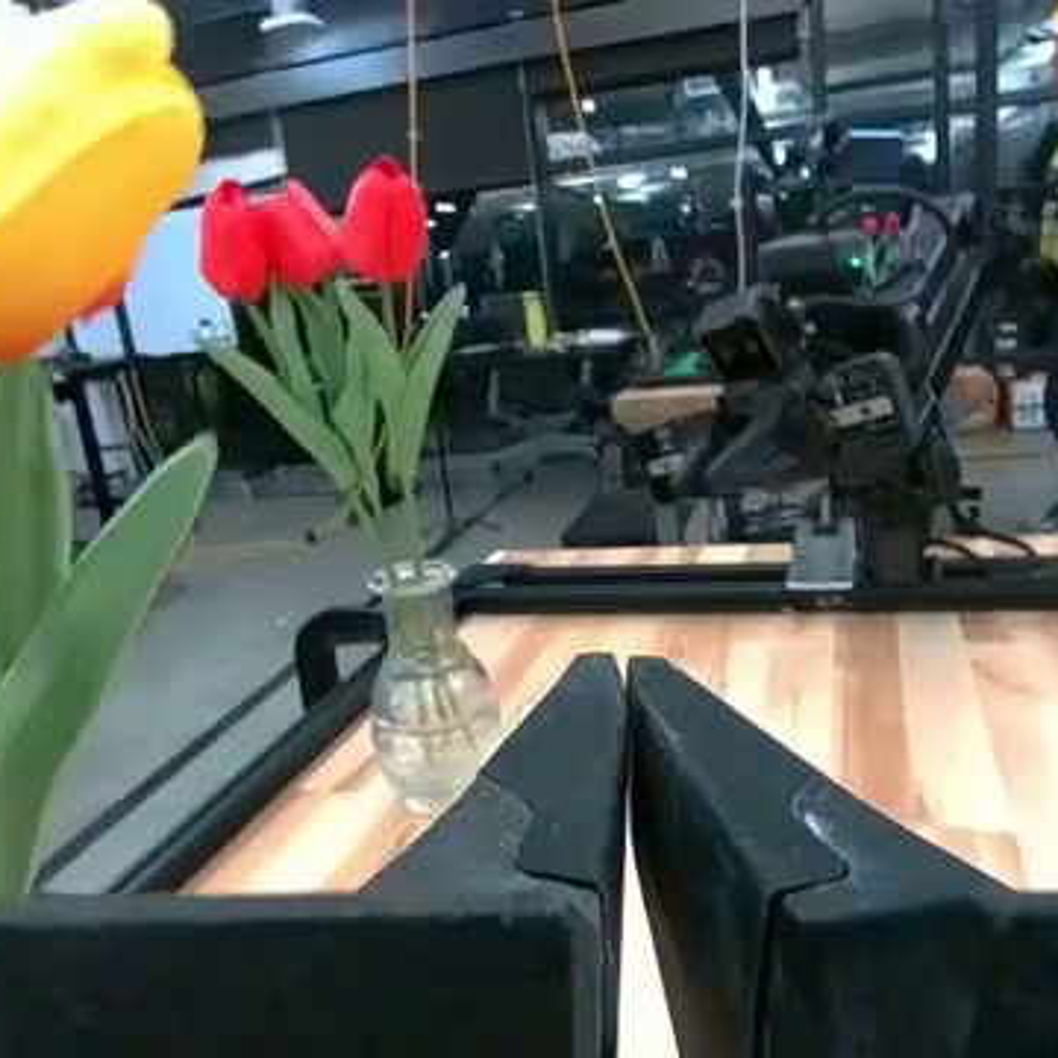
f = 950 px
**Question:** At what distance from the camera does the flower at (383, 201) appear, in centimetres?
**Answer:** 40.1 cm.

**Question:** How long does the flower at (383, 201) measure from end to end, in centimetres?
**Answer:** 5.1 cm.

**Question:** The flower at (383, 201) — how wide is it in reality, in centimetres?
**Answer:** 3.5 cm.

